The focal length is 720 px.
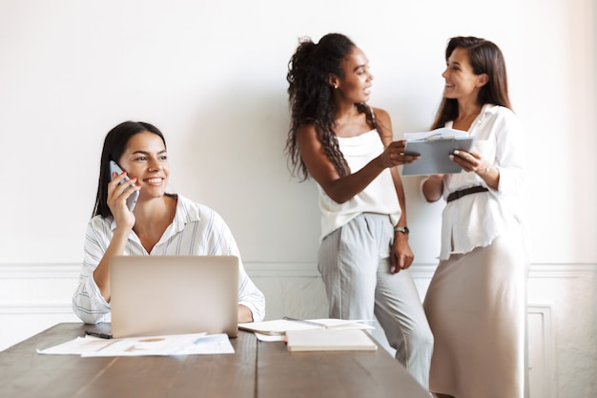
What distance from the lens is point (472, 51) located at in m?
3.14

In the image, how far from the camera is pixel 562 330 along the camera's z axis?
11.3 ft

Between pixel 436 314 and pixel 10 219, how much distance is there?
205cm

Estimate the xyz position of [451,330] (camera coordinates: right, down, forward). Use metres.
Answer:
(0.65, 0.56, 3.05)

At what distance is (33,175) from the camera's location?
3.45m

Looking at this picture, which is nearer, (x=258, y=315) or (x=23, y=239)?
(x=258, y=315)

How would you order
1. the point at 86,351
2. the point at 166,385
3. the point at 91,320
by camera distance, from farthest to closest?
the point at 91,320 → the point at 86,351 → the point at 166,385

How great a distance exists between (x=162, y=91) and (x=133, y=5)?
437mm

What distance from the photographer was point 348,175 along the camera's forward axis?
9.88 ft

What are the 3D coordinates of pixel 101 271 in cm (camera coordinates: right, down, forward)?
(-60, 22, 220)

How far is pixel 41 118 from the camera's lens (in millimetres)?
3453

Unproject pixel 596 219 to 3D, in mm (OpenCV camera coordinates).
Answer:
(1427, 100, 3438)

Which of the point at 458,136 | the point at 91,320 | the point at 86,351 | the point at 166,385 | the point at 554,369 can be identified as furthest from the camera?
the point at 554,369

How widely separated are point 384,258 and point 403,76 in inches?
36.1

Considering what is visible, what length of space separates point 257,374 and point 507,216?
1839 mm

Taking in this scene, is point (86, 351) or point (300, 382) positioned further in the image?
point (86, 351)

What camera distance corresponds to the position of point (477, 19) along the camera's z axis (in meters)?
3.46

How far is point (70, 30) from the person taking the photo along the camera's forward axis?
3459mm

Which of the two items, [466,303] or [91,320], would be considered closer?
[91,320]

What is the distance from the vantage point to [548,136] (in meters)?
3.45

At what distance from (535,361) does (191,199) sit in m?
1.82

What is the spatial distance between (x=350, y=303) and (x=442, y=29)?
142cm

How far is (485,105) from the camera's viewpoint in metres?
3.10
